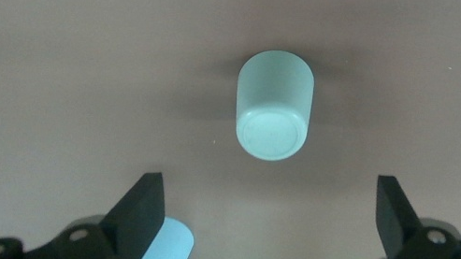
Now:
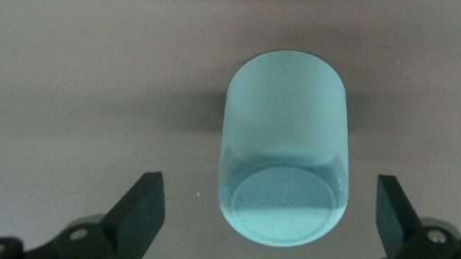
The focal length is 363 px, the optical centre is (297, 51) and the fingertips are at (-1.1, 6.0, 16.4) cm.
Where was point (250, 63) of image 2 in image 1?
[255, 56]
